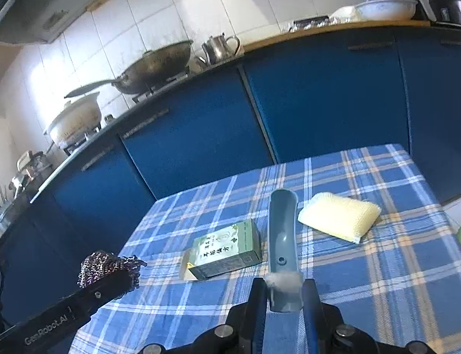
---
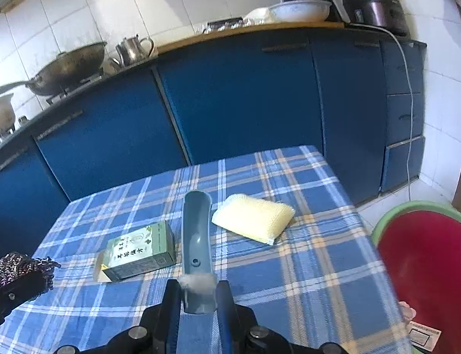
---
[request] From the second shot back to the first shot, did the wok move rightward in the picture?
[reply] Yes
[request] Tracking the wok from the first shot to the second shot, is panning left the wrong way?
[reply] No
